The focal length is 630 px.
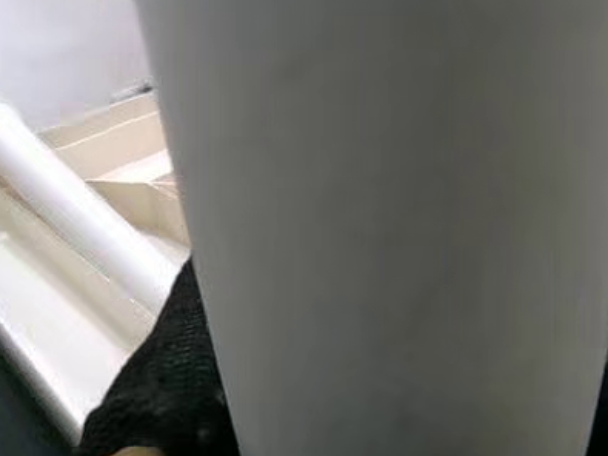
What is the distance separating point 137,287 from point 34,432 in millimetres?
73

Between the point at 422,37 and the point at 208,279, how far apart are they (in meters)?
0.028

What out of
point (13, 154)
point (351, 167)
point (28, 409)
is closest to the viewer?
point (351, 167)

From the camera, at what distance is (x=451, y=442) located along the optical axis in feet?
0.170

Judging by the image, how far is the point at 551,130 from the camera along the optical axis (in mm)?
50

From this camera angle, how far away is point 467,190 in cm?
5.2

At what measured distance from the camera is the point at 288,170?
5.3 centimetres

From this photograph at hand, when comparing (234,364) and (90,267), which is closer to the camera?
(234,364)

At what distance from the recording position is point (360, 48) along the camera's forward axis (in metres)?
0.047

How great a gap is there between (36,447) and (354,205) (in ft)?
0.811

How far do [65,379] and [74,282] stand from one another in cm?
7.2

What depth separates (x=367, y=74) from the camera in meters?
0.048

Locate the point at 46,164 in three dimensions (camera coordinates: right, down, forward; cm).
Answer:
(-15.1, -3.8, 37.5)

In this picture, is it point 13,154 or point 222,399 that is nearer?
point 222,399

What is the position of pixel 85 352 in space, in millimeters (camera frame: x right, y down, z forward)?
(-94, 53, 277)

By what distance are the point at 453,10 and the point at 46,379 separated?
0.831 feet

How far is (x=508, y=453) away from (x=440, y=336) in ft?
0.037

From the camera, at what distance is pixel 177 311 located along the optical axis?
0.072 meters

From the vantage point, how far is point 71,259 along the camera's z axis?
0.339 meters

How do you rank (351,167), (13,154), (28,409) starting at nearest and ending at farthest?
1. (351,167)
2. (28,409)
3. (13,154)

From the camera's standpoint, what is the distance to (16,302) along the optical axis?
1.026 ft

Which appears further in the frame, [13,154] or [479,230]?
[13,154]

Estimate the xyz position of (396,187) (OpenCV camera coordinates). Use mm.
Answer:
(8, -3, 52)
